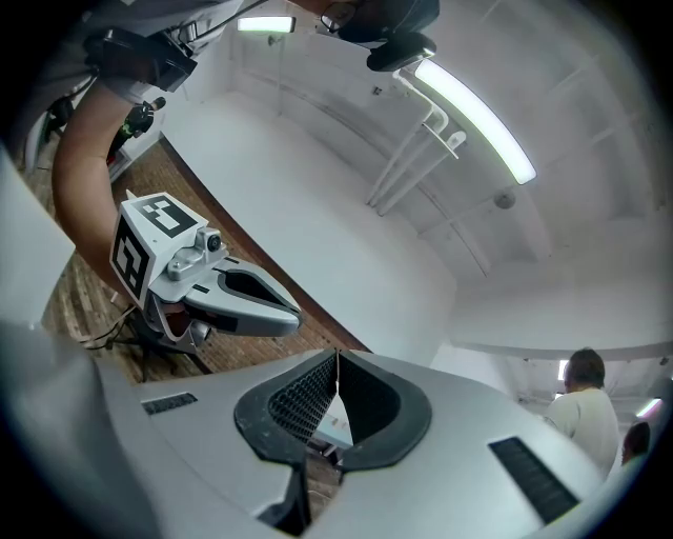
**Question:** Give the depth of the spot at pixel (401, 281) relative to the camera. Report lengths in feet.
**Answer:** Close to 6.1 ft.

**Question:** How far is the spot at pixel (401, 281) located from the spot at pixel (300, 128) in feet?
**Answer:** 8.4 ft

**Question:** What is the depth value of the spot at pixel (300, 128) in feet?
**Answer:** 6.1 ft, roughly.

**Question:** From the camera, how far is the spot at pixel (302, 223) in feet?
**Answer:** It's about 5.4 ft away.

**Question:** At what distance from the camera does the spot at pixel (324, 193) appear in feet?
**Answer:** The depth is 5.8 ft.

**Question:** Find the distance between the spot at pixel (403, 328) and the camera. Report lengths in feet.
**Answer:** It's about 5.8 ft away.

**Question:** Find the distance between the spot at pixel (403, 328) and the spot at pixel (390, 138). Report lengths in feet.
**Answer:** Close to 7.1 ft.

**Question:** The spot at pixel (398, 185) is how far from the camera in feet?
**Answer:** The depth is 5.3 ft.

